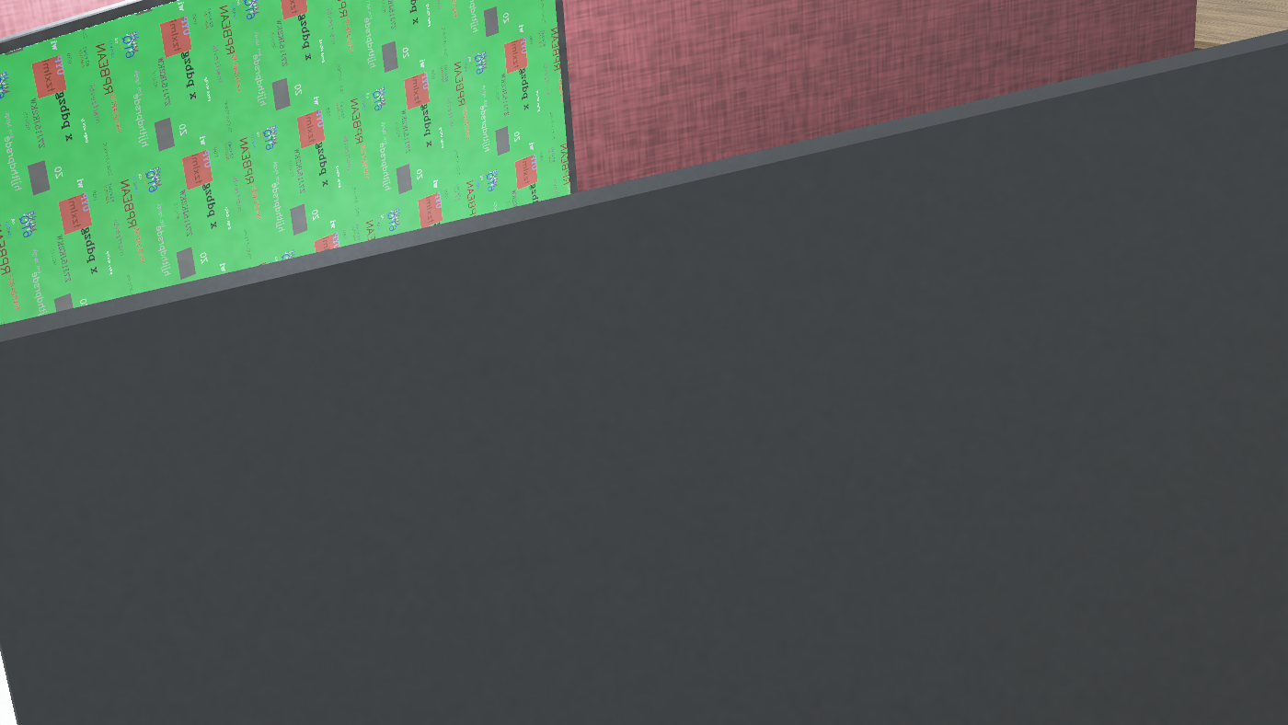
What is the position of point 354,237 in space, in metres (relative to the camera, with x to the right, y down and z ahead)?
(-0.240, -0.103, 1.877)

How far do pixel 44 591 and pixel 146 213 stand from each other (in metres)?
0.591

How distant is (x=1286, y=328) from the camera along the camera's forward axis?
4.886 ft

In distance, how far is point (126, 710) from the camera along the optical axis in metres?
1.240

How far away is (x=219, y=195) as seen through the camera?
1.771m

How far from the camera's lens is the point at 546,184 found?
6.593 ft

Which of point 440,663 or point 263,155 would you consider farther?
point 263,155

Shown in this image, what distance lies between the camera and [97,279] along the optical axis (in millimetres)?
1716

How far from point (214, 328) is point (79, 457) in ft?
0.315

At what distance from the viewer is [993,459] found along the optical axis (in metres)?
1.428

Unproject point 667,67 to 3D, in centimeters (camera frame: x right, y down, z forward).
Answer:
(2.5, -31.4, 241.6)

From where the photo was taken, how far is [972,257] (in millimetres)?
1357

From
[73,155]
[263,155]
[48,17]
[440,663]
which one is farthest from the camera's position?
[48,17]

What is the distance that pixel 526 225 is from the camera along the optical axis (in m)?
1.222

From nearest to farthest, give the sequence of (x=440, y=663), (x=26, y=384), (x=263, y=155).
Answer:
(x=26, y=384) < (x=440, y=663) < (x=263, y=155)

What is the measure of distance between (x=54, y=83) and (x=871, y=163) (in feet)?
2.164

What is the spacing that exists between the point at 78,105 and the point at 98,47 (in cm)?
4.5

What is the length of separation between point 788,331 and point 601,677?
0.240 meters

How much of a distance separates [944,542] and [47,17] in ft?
3.619

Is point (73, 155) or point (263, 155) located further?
point (263, 155)

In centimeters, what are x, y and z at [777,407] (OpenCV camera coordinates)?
(7.9, 2.6, 134.1)

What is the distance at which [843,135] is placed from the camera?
1301mm
